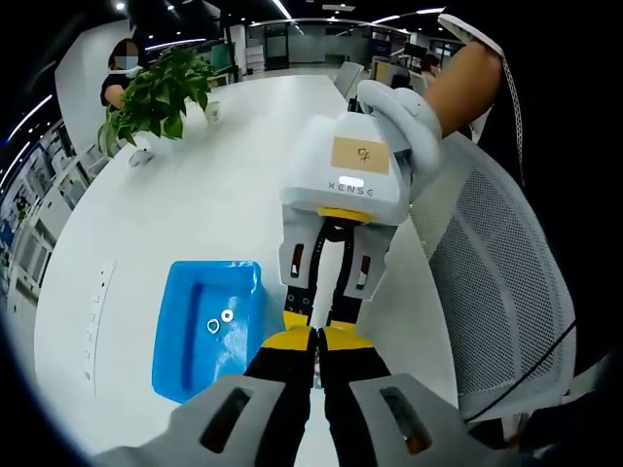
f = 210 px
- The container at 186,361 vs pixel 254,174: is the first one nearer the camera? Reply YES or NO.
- YES
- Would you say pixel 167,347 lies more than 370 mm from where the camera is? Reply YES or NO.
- NO
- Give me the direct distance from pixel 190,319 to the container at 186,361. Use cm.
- 5.8 cm
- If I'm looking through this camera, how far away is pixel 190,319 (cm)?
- 21.5 cm
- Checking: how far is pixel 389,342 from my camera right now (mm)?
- 208 mm
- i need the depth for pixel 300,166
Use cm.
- 8.7 cm
